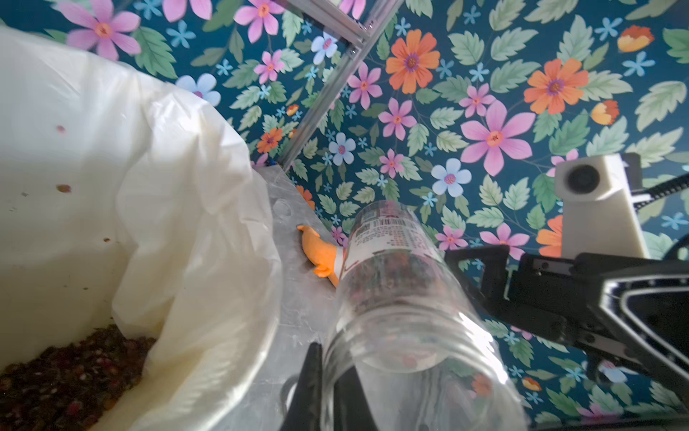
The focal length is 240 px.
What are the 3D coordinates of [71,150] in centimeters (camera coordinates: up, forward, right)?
(5.0, 19.3, -21.0)

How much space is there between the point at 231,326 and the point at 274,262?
53 millimetres

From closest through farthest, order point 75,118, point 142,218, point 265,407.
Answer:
point 75,118
point 142,218
point 265,407

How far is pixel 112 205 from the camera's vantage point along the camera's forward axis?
0.23m

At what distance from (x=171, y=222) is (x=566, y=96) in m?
0.67

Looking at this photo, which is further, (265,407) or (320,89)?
(320,89)

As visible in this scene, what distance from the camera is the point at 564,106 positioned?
17.67 inches

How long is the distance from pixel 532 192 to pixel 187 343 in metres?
0.65

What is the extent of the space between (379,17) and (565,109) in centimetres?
41.4

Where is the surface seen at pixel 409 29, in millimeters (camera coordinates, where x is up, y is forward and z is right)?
(391, 536, 172)

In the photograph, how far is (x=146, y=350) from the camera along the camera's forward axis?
0.993ft

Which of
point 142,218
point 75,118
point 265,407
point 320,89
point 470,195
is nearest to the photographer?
point 75,118

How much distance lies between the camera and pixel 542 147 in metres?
0.48

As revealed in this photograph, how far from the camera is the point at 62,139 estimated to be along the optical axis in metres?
0.19

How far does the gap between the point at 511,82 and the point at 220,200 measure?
1.894 ft

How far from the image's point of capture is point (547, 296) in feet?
0.63

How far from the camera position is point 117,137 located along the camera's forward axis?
0.20m

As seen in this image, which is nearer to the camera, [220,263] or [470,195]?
[220,263]

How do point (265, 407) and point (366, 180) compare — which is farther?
point (366, 180)

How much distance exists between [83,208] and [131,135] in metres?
0.08

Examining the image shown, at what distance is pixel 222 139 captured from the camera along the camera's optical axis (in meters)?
0.21

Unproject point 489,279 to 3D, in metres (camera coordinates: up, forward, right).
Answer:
(-0.055, 0.225, 0.147)

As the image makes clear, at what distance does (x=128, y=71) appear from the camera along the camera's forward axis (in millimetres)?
192
